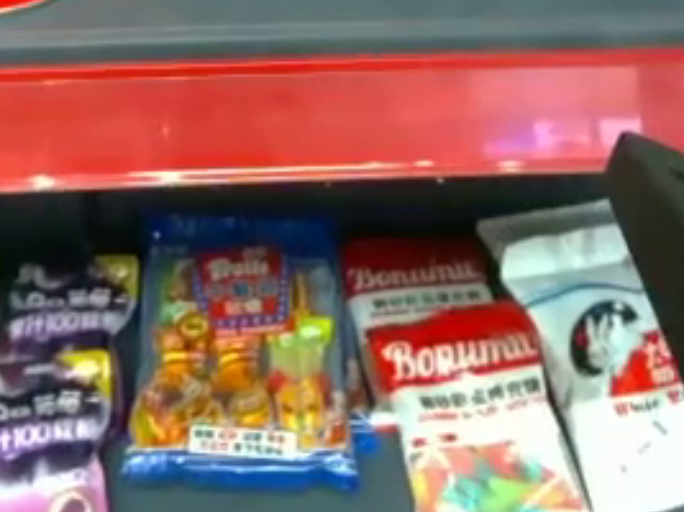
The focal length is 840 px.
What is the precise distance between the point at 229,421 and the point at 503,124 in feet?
1.237

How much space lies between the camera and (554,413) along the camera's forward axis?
65.7cm

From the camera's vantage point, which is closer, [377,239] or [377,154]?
[377,154]

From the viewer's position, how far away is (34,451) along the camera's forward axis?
575 millimetres

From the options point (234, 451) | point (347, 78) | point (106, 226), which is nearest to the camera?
point (347, 78)

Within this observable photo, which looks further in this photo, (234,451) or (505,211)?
(505,211)

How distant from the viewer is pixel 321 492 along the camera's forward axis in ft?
1.961

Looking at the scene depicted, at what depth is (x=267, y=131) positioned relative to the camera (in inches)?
10.49

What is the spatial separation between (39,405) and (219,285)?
0.537 feet

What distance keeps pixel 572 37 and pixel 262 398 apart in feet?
1.296

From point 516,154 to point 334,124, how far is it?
6.2 centimetres

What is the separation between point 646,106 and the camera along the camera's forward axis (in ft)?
0.937

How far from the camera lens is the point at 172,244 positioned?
2.241 feet

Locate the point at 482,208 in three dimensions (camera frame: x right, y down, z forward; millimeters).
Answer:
(122, -43, 772)

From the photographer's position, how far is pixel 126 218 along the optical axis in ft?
2.302

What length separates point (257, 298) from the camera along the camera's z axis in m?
0.659

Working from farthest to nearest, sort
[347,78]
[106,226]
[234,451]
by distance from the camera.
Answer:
[106,226] > [234,451] > [347,78]

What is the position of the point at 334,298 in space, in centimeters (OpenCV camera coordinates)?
(-0.9, 3.4, 67.8)

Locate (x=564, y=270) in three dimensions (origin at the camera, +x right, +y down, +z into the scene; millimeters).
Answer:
(170, 10, 687)

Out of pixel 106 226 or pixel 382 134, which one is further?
pixel 106 226

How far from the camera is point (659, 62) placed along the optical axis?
280 mm

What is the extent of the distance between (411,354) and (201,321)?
0.522 ft

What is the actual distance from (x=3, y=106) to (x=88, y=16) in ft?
0.138
